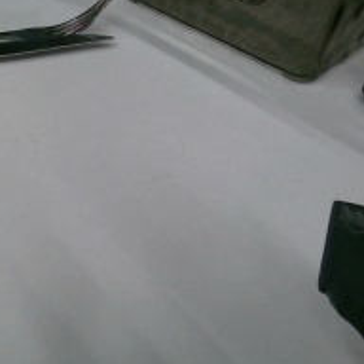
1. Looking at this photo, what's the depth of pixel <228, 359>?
Close to 13 cm.
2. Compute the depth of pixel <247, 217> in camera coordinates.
Looks like 17 cm.
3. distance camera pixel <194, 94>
Maybe 22 cm.
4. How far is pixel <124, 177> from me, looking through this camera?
Roughly 18 cm from the viewpoint.
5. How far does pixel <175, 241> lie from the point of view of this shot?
16 cm from the camera.
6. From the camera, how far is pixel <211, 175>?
The depth is 18 cm.
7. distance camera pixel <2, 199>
About 17 cm from the camera.
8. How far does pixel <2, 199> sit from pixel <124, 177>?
Looks like 5 cm.
